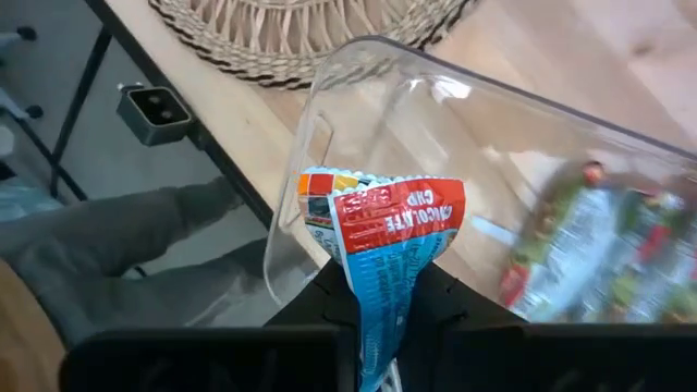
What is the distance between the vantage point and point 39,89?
6.176ft

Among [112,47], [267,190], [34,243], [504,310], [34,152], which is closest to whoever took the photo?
[504,310]

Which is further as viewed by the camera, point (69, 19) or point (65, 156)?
point (65, 156)

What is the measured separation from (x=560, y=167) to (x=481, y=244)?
7.8cm

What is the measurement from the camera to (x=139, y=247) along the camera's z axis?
0.86m

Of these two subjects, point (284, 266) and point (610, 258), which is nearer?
point (610, 258)

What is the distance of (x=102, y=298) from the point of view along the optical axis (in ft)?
2.22

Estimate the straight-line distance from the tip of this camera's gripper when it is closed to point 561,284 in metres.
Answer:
0.17

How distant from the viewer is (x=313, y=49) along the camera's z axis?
27.7 centimetres

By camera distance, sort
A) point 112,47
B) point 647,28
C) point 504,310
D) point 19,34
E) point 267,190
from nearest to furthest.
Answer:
point 504,310, point 647,28, point 267,190, point 112,47, point 19,34

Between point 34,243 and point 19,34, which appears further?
point 19,34

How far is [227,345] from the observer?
35mm

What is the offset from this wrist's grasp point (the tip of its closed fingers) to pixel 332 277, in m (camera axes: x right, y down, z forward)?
(-0.014, -0.001, -0.033)

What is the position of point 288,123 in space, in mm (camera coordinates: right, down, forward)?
(-51, -61, 312)

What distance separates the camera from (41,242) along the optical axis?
660 mm

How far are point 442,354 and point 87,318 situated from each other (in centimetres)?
78.0

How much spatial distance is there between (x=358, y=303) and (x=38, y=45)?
2.43 meters

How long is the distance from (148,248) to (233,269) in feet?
0.74

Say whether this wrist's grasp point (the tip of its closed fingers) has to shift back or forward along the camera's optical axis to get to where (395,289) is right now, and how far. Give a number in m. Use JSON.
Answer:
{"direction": "back", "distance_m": 0.035}

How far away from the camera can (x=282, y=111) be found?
12.19 inches

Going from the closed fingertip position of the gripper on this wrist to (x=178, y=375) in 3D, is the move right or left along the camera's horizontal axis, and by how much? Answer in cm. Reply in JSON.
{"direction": "left", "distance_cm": 2.8}

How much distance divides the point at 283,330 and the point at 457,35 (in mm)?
249

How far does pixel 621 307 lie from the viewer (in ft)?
0.70

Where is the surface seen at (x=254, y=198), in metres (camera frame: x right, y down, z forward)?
(-0.091, 0.005, 0.351)

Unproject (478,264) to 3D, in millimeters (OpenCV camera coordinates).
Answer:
(104, 56, 280)

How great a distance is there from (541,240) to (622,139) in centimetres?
7.9

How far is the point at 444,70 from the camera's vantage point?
0.815 feet
